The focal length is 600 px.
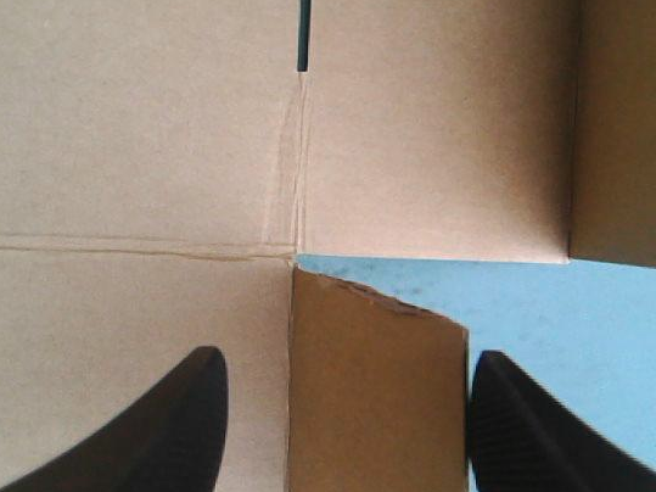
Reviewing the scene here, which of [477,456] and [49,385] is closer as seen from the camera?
[477,456]

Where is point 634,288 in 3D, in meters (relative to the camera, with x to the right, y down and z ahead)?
(0.128, 0.018, 0.251)

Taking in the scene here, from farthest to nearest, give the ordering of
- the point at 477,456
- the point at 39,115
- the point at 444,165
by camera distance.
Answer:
1. the point at 444,165
2. the point at 39,115
3. the point at 477,456

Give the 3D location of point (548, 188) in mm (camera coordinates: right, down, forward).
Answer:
(87, -23, 235)

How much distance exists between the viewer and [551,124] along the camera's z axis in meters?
0.234

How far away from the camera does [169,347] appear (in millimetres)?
188

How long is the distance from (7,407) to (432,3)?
7.46 inches

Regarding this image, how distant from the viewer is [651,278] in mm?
255

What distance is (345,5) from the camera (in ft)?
0.661

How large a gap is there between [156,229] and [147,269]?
13 mm

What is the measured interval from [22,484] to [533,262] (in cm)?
20.0

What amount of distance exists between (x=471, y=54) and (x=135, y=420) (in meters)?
0.182

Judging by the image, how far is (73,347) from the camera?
0.595ft

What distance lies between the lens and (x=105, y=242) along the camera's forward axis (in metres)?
0.183

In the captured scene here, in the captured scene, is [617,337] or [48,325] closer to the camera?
[48,325]

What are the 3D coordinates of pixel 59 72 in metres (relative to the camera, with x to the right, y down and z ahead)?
(-0.078, -0.051, 0.178)

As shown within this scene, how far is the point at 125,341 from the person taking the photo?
0.603 feet

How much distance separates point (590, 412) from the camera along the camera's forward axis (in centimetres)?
24.7

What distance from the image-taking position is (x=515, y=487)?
96 millimetres

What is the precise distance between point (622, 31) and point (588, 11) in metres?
0.026

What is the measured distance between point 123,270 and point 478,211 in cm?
12.7

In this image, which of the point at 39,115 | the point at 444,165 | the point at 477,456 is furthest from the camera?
the point at 444,165

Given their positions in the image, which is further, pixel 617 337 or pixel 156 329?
pixel 617 337
